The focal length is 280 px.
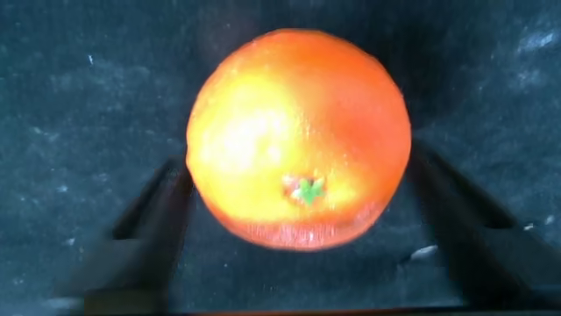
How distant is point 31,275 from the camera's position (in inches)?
6.61

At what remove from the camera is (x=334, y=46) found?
80mm

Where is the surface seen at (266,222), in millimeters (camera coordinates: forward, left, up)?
(84, 3, -19)

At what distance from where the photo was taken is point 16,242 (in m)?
0.155

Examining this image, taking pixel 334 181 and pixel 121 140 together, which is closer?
pixel 334 181

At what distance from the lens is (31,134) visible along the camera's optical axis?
124 millimetres

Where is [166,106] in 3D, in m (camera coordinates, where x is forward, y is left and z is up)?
(0.121, 0.046, 0.021)

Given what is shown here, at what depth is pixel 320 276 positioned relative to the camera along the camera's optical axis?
0.184 m

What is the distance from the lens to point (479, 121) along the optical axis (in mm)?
132

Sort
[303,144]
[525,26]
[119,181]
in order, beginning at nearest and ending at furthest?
[303,144], [525,26], [119,181]

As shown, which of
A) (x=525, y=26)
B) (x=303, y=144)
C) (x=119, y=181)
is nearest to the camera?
(x=303, y=144)

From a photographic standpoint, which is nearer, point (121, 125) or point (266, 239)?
point (266, 239)

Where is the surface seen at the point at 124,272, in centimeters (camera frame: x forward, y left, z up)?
(6.7, 3.6, -2.7)

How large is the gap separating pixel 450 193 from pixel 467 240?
1.6 centimetres

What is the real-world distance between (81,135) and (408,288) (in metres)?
0.217

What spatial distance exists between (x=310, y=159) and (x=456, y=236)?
0.051 meters

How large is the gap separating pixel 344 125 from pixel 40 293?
0.216m

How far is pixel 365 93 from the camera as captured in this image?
7.5 centimetres

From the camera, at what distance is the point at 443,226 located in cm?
8.9

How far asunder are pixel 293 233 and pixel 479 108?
0.354ft

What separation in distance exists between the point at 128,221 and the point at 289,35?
0.072m

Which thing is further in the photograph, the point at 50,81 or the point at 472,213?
the point at 50,81

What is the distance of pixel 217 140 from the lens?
0.076m
